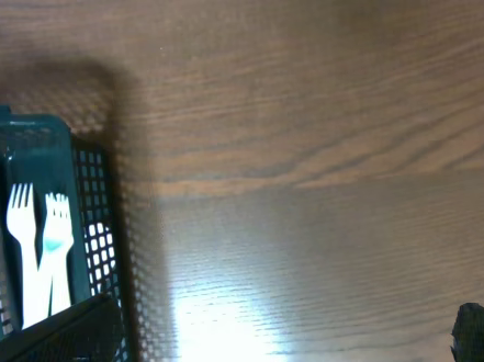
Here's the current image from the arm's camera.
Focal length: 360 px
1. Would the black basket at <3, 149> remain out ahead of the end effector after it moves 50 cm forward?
nope
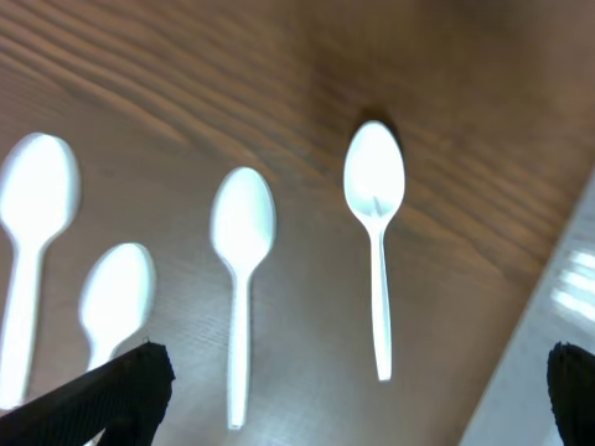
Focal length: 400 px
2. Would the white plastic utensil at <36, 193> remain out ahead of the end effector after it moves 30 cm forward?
nope
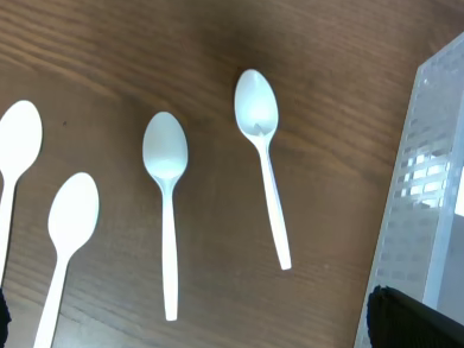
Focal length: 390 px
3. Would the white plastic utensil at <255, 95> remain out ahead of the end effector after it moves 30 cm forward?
nope
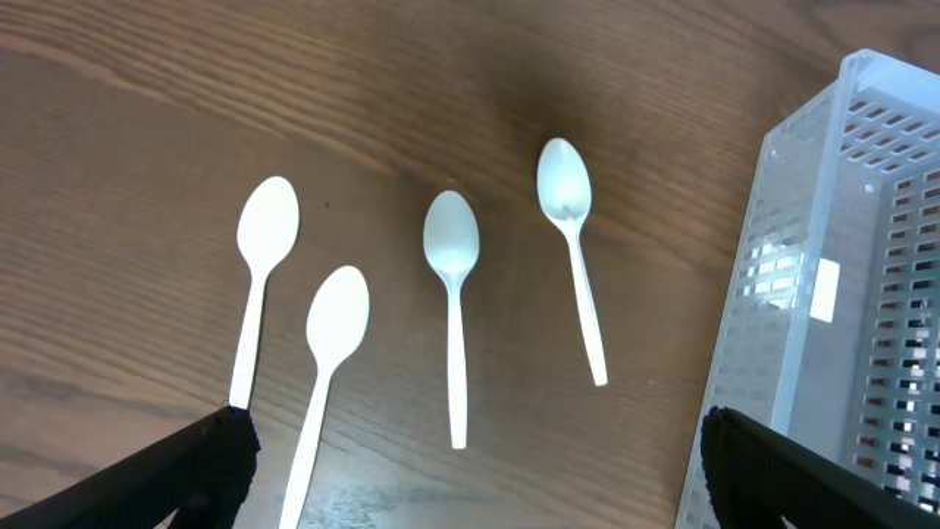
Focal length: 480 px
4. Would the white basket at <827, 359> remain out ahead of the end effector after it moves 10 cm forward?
yep
